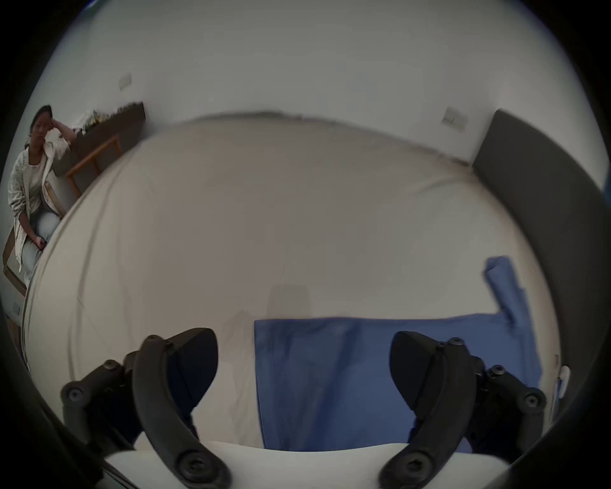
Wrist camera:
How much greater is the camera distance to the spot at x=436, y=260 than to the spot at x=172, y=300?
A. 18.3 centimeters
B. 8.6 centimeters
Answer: B
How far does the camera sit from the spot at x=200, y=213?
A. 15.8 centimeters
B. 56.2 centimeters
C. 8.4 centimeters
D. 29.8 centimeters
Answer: D
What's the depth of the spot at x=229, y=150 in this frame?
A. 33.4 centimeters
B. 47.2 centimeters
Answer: B
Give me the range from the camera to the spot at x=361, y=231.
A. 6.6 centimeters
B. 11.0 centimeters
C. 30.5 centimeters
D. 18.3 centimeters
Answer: C
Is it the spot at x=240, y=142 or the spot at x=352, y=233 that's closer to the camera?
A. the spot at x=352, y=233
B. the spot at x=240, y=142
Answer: A
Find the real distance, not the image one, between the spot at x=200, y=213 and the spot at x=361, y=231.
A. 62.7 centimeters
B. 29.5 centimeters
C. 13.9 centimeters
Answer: B
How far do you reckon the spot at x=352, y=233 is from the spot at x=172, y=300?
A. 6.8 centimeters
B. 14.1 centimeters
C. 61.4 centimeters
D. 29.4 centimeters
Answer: D
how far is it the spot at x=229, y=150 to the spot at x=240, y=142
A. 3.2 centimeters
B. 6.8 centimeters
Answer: B
